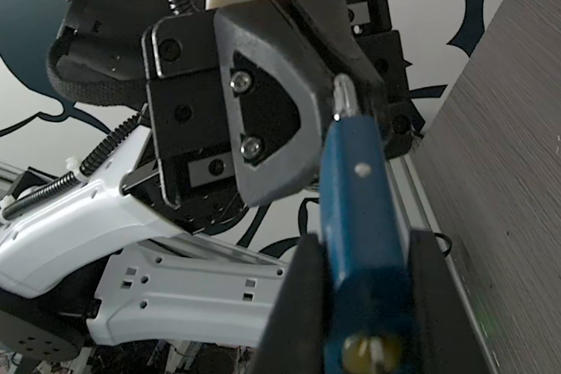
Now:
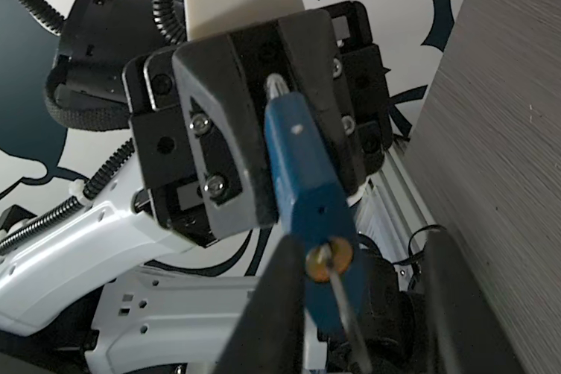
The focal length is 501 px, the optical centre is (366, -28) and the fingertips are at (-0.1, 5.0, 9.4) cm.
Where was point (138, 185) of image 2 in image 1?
[130, 166]
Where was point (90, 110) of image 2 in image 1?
[93, 83]
